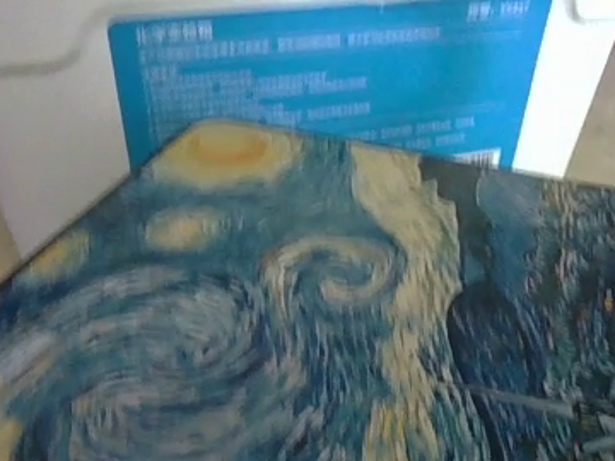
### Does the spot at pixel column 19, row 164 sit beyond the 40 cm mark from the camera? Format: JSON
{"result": false}

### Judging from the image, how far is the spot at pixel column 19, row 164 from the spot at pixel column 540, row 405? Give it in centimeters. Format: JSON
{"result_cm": 20.6}

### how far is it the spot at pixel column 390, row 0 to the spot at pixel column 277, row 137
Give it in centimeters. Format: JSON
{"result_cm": 7.6}

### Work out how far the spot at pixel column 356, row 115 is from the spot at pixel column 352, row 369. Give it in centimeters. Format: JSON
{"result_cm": 16.8}

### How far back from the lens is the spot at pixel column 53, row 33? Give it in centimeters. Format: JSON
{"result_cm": 23.1}

